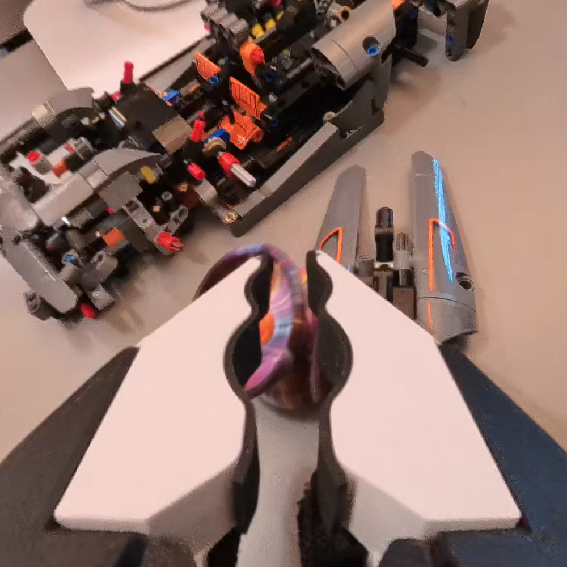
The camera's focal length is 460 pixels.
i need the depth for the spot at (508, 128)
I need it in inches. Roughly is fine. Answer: about 9 inches
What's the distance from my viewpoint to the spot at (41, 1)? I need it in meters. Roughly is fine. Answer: about 0.38 meters
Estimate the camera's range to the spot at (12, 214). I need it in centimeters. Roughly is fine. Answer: about 19 centimeters
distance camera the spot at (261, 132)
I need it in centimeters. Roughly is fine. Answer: about 24 centimeters
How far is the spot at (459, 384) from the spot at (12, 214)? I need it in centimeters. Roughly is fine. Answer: about 19 centimeters
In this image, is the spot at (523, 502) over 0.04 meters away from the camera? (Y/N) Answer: Y
